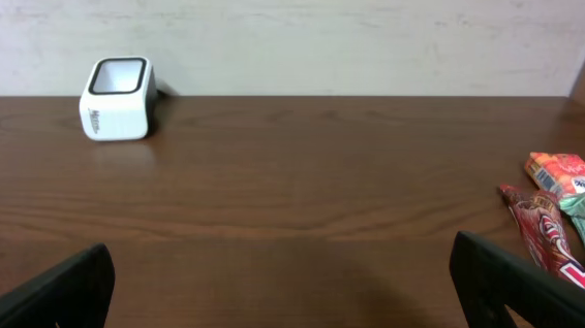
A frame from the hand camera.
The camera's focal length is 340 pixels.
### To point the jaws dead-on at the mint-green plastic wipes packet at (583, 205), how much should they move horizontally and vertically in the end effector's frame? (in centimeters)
right: 30.5; down: 11.9

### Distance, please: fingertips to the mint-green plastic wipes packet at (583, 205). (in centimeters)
38.7

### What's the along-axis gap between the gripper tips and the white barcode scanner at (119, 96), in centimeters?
37.0

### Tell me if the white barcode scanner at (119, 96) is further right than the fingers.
nope

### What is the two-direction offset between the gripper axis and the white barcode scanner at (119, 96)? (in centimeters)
left: 21.4; down: 5.6

